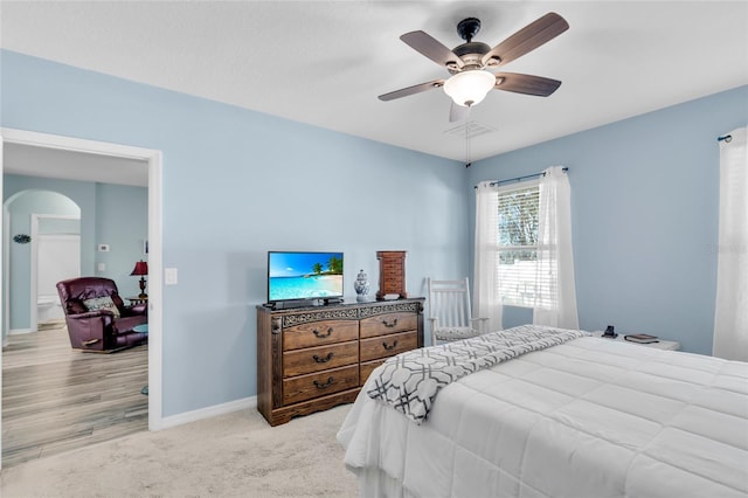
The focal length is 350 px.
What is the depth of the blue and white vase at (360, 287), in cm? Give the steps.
Opposite edges: (361, 269), (361, 302)
Actual size: about 32.5 cm
Size in pixels = 302 - 269 = 33 px
Distance = focal length * actual size / size in pixels = 350 * 32.5 / 33 = 344.7 cm
